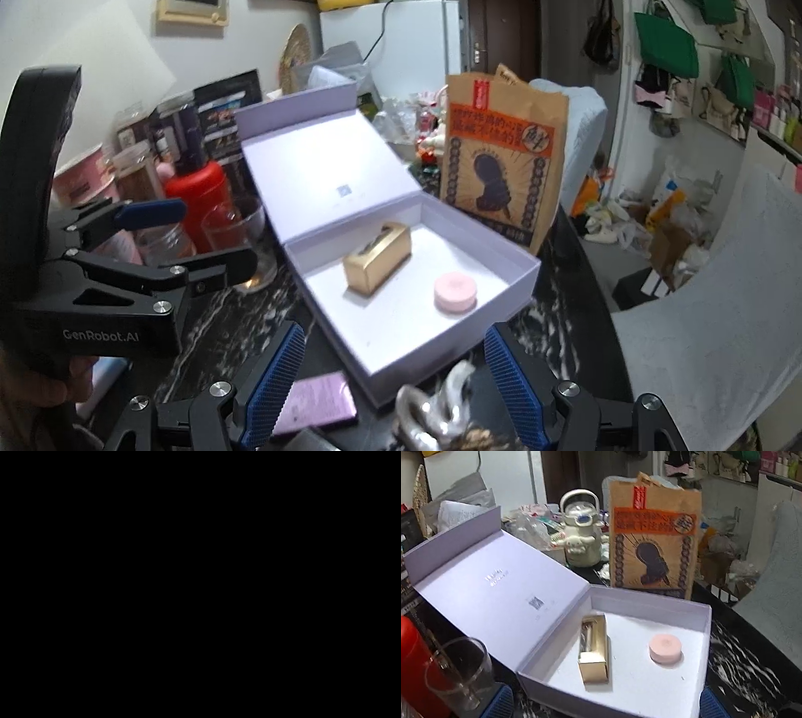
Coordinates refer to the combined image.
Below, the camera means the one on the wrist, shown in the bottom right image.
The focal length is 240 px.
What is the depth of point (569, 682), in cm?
33.5
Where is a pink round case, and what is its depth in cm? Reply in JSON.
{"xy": [665, 648], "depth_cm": 34.7}
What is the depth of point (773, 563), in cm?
71.7
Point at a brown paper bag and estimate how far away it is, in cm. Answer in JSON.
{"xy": [652, 537], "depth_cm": 37.5}
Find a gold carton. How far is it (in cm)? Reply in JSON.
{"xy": [594, 655], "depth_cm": 31.3}
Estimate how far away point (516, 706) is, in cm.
30.8
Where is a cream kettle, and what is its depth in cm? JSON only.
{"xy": [582, 537], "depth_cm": 54.0}
